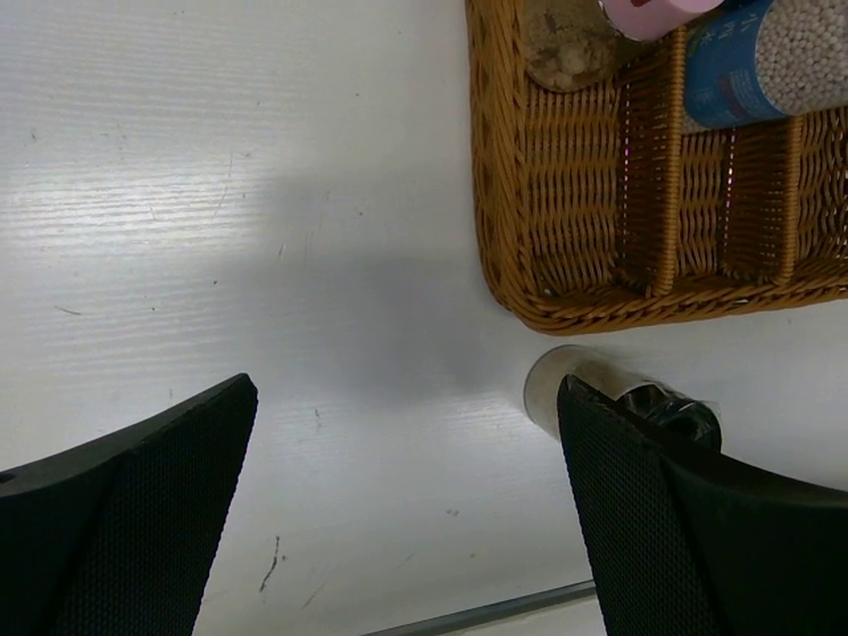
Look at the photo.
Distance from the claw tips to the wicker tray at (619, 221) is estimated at 9.7 in.
